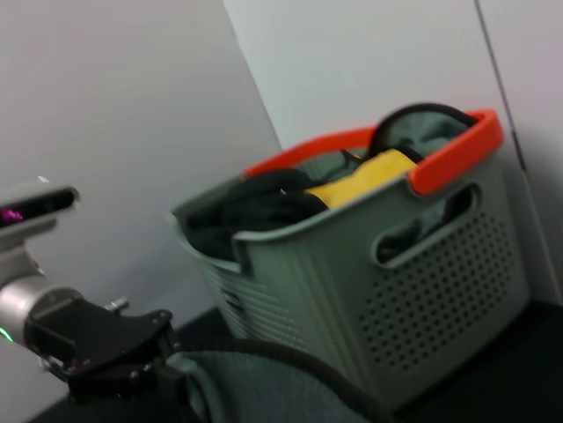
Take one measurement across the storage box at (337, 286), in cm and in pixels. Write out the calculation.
Real span ≈ 33.8 cm
Endpoints: (225, 318), (515, 238)
Span in pixels = √((515 - 225)² + (318 - 238)²) = 301 px
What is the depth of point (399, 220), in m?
0.435
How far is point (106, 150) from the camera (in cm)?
76.4
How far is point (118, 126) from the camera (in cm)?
77.0
